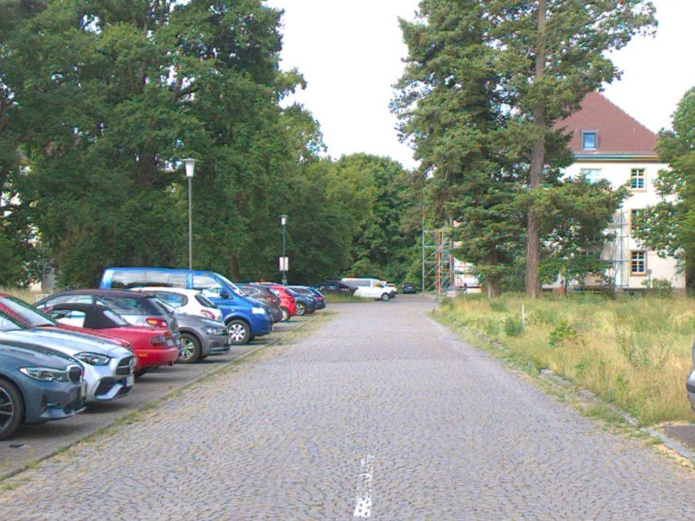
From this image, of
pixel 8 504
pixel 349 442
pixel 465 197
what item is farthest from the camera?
pixel 465 197

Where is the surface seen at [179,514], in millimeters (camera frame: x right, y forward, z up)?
(-1141, 8577, -1647)

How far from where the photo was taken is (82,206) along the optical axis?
72.5 m

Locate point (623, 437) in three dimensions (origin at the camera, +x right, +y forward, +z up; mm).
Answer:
(2846, 12800, -1741)

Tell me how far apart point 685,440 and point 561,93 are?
5807 cm

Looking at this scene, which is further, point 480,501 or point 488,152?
point 488,152

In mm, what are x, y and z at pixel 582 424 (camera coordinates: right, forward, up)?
(2628, 13867, -1738)

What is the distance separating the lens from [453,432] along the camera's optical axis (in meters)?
13.0

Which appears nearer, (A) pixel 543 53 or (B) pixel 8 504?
(B) pixel 8 504

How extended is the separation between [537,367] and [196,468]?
1295 centimetres

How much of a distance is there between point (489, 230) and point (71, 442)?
62899 millimetres

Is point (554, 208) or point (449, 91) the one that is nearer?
point (554, 208)

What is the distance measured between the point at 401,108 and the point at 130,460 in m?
69.3

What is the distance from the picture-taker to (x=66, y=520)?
8.55m

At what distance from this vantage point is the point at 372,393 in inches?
695

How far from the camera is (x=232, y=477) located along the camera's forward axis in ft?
33.4

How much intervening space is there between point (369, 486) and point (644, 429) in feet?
16.8

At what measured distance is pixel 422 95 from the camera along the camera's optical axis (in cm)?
7980

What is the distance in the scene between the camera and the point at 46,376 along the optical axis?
1334 cm

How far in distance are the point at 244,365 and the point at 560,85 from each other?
153 feet

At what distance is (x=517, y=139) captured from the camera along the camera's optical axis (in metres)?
71.4

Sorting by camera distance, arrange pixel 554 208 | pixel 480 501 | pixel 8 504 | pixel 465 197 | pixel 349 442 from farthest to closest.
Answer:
pixel 465 197 > pixel 554 208 > pixel 349 442 > pixel 8 504 > pixel 480 501

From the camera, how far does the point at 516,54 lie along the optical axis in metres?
73.3
